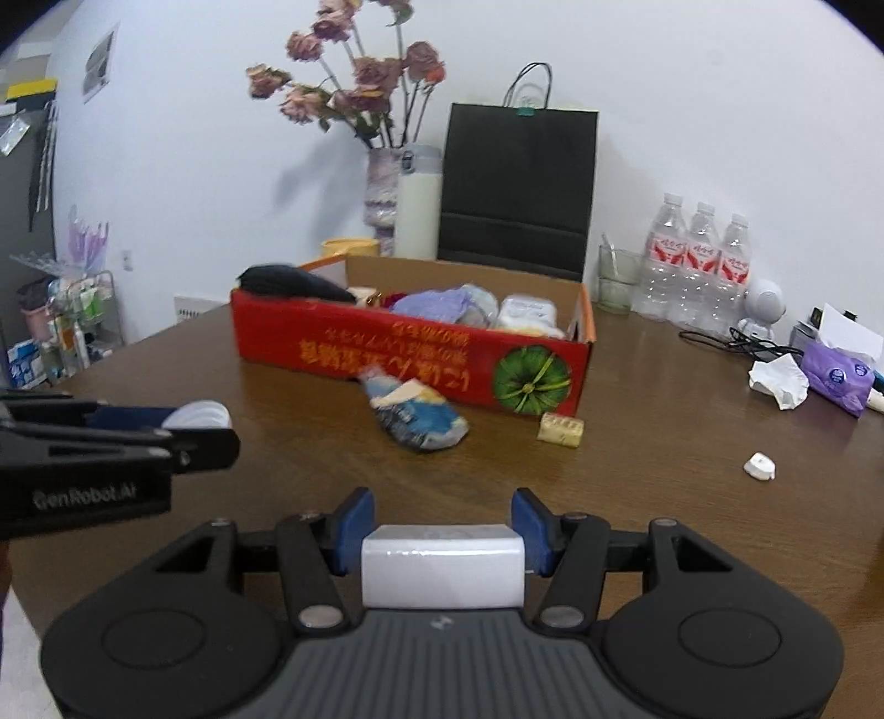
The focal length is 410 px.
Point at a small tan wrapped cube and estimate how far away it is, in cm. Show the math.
Position in the image: (561, 428)
Edge pixels: (539, 425), (582, 435)
Apparent size = sqrt((582 - 539)^2 + (435 - 425)^2) = 44 px
Real size ≈ 3.2 cm
Depth = focal length * real size / apparent size = 410 * 3.2 / 44 = 29.8 cm
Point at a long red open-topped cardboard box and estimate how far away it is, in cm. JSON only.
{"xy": [409, 360], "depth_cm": 31.6}
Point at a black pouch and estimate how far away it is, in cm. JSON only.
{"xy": [292, 282], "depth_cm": 32.9}
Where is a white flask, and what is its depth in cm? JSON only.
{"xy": [417, 213], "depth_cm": 53.1}
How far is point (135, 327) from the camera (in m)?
1.329
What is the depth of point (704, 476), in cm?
26.6
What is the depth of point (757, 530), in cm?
21.3
